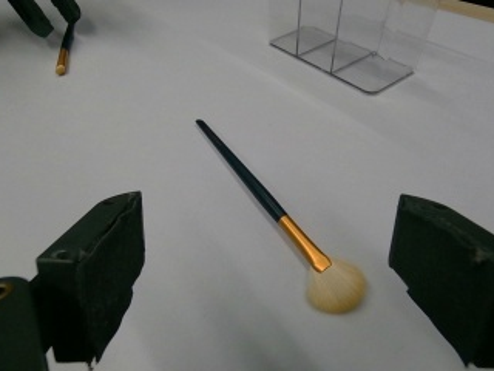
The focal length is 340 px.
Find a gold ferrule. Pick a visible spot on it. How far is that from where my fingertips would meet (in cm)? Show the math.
Where the fingertips would meet: at (260, 211), depth ≈ 11.2 cm
Gold ferrule: at (317, 258), depth ≈ 16.5 cm
Forward = object depth - fingertip depth = 16.5 - 11.2 = 5.3 cm
Right of the fingertips ≈ 3.2 cm
Down from the fingertips ≈ 2.7 cm
Total distance = sqrt(forward^2 + right^2 + down^2) = sqrt(5.3^2 + 3.2^2 + 2.7^2) = 6.8 cm
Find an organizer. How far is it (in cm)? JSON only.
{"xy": [358, 37], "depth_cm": 25.2}
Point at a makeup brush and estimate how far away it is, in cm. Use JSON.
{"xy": [335, 282], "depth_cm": 15.7}
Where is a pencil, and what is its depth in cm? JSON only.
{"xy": [65, 50], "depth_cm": 34.2}
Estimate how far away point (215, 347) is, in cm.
14.6
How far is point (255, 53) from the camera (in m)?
0.319
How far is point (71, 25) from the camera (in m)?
0.373
